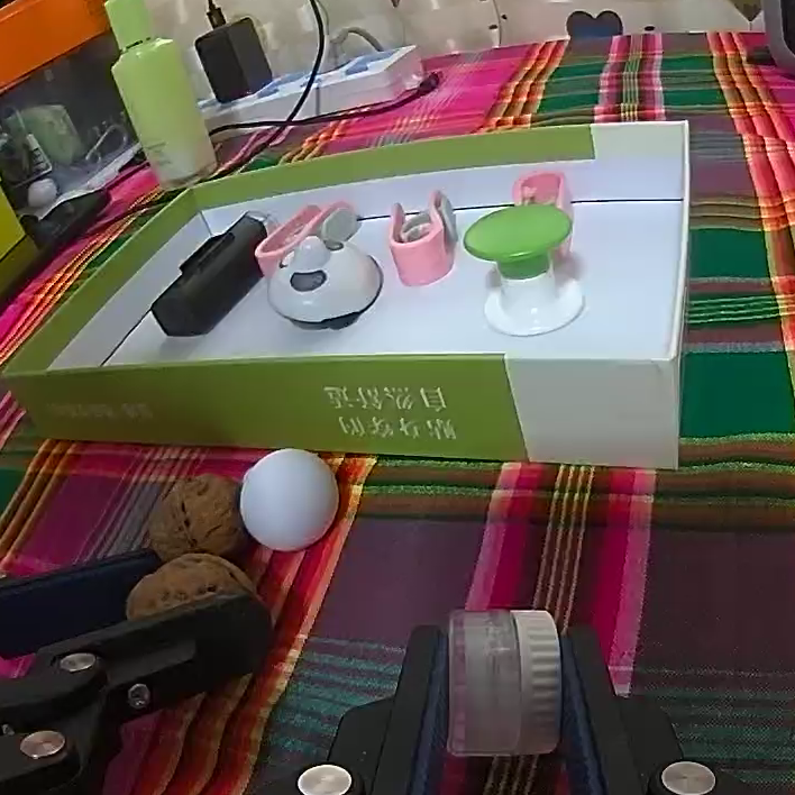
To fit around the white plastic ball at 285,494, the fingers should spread 2.5 centimetres.
